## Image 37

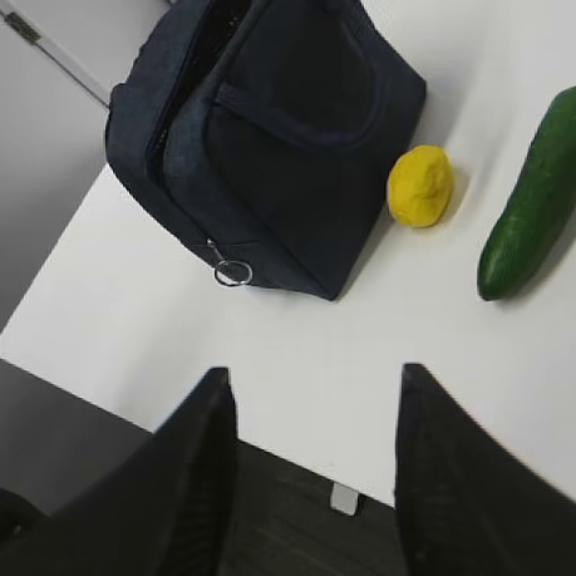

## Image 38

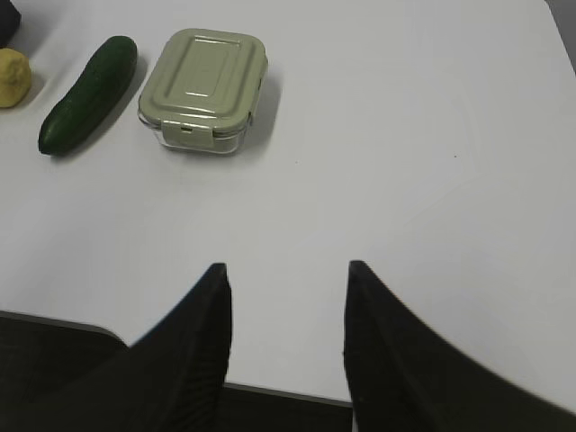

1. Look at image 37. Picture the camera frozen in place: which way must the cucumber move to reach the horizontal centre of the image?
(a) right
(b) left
(b) left
